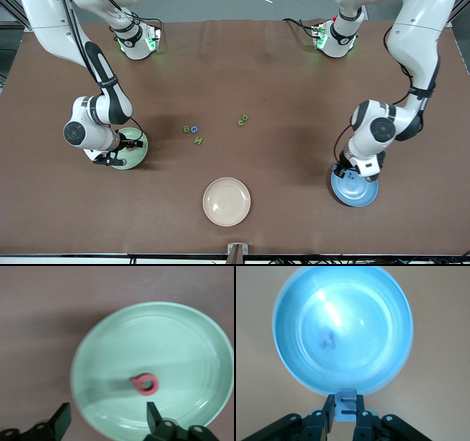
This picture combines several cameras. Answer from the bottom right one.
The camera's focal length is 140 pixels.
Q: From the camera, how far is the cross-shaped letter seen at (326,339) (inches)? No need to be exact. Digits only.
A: 9
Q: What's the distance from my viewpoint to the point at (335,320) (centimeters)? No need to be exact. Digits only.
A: 22
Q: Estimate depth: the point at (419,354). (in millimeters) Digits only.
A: 238
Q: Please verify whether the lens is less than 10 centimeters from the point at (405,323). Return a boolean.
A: False
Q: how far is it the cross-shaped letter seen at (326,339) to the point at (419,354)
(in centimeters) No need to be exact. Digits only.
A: 16
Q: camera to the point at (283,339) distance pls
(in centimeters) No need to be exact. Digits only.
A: 20
